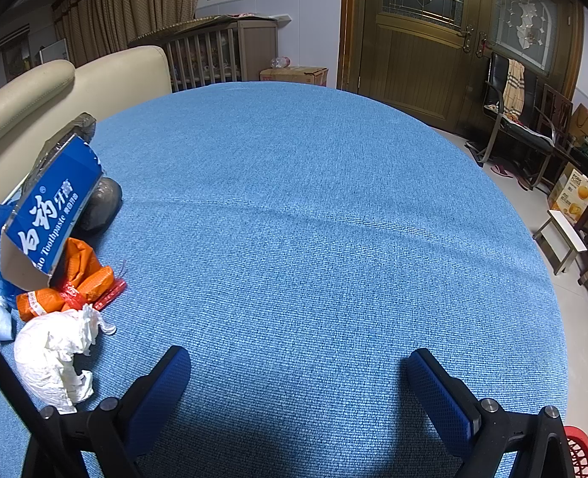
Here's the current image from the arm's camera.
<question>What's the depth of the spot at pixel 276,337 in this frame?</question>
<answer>About 114 millimetres</answer>
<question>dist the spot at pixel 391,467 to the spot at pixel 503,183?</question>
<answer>About 2056 millimetres</answer>
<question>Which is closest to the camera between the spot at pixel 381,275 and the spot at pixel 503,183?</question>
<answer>The spot at pixel 381,275</answer>
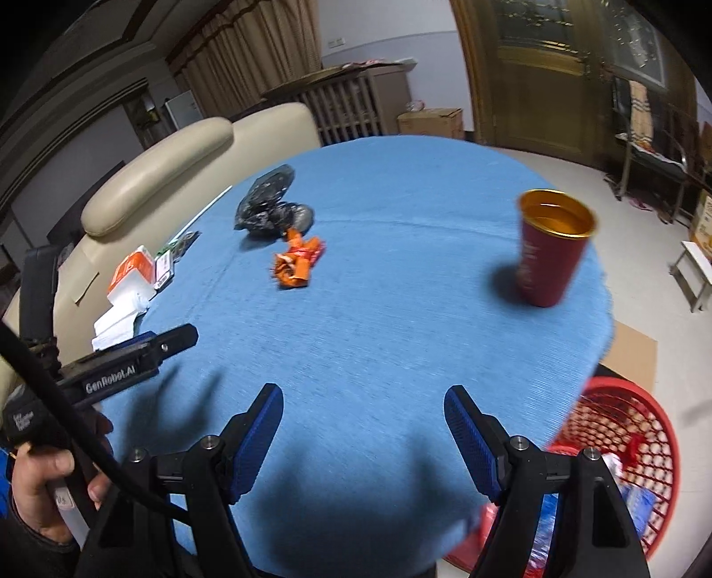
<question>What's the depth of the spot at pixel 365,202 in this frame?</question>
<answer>About 383 millimetres</answer>
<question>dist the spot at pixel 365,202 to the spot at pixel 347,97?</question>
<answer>About 1880 millimetres</answer>
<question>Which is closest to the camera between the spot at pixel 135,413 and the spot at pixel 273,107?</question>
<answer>The spot at pixel 135,413</answer>
